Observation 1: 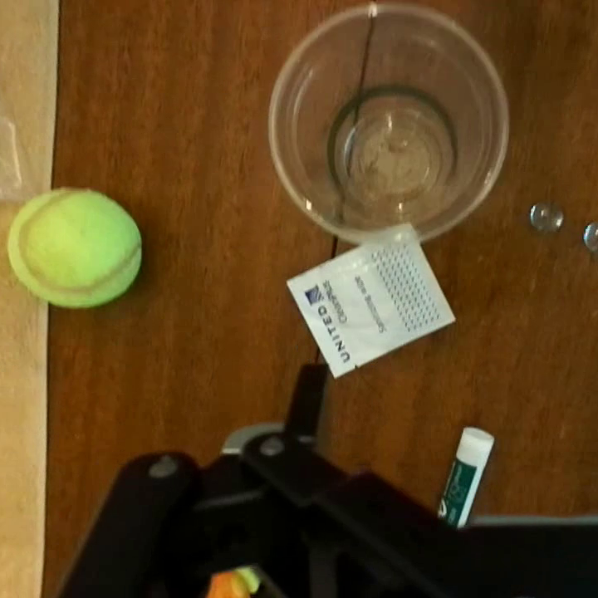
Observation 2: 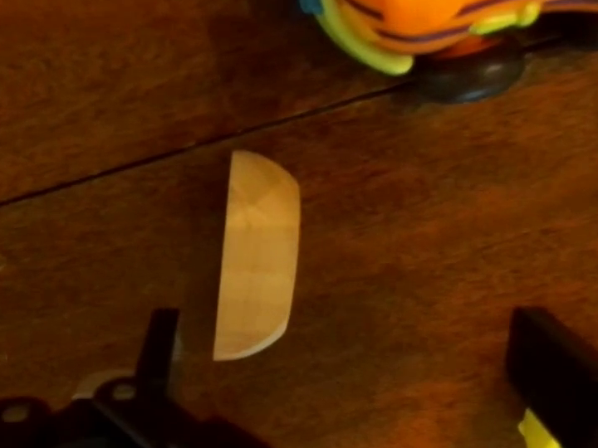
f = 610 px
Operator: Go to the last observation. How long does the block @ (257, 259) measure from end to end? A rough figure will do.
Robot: It's about 6 centimeters long.
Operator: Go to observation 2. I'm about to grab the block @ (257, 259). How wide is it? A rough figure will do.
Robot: Something like 2 centimeters.
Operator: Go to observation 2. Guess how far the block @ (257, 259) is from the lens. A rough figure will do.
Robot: 18 centimeters, roughly.
